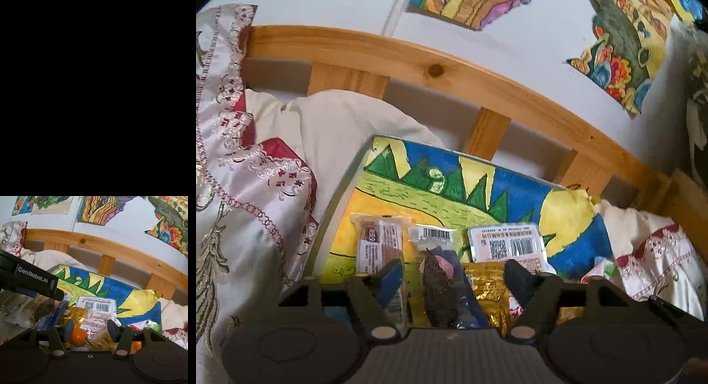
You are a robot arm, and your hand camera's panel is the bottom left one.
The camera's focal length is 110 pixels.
how far is the orange ball at pixel (78, 337) from the spot at pixel (37, 221) in real life
Answer in cm. A rough figure will do. Just the number.
=> 60
how far is the spot at pixel (47, 375) from the spot at pixel (8, 267) in real life
Answer in cm. A rough figure will do. Just the number.
=> 8
how far is the spot at pixel (68, 301) from the spot at pixel (159, 312) in real life
Answer in cm. A rough figure will do. Just the number.
=> 23
how far is the spot at pixel (95, 333) from the spot at pixel (94, 306) in real life
Answer in cm. A rough figure will do. Just the number.
=> 8
Tell me the distance from the viewpoint to the orange ball at pixel (78, 337). Answer in cm. A rough figure will do. Just the number.
=> 17
What is the depth value of the spot at pixel (37, 221) (cm)? A rough figure will do. Just the number.
=> 44
